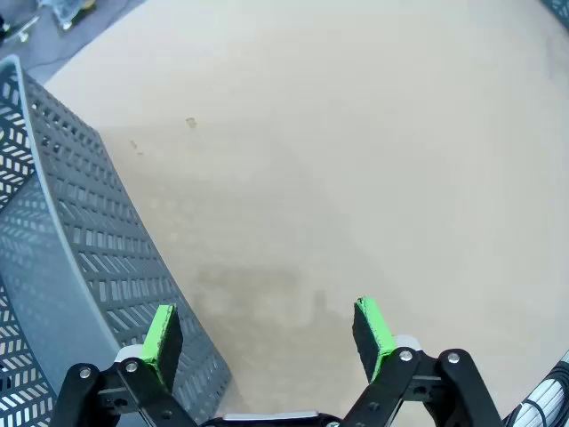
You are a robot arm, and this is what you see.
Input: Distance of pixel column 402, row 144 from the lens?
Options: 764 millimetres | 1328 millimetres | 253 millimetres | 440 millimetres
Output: 253 millimetres
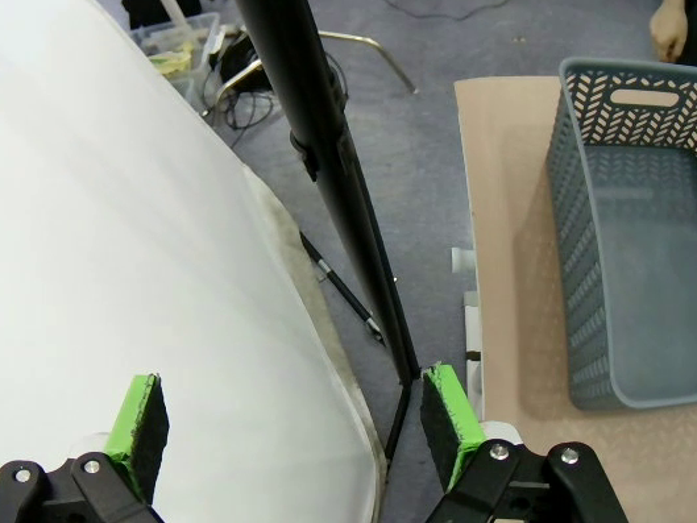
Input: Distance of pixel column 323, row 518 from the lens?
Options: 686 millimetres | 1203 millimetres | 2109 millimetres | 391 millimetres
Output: 686 millimetres
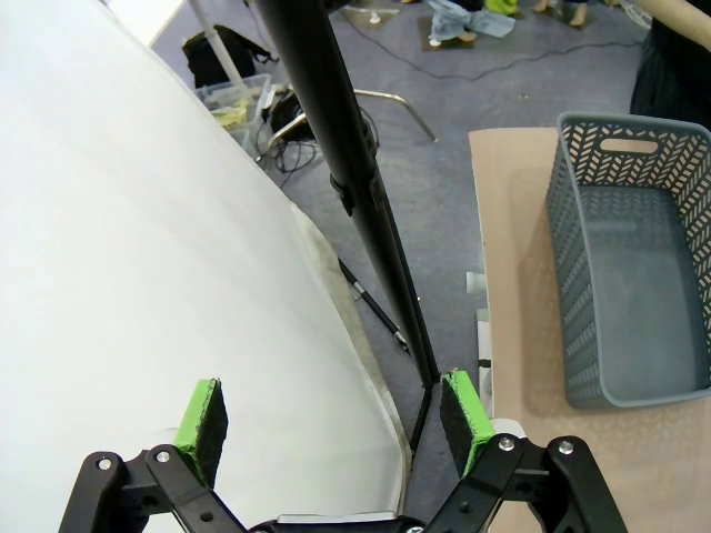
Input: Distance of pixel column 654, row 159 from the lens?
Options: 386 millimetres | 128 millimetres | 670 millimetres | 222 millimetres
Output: 386 millimetres
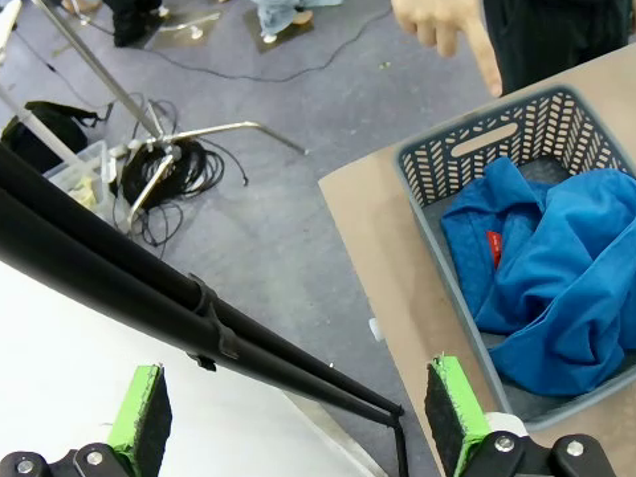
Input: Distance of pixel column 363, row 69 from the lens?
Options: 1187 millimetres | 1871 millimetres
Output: 1871 millimetres
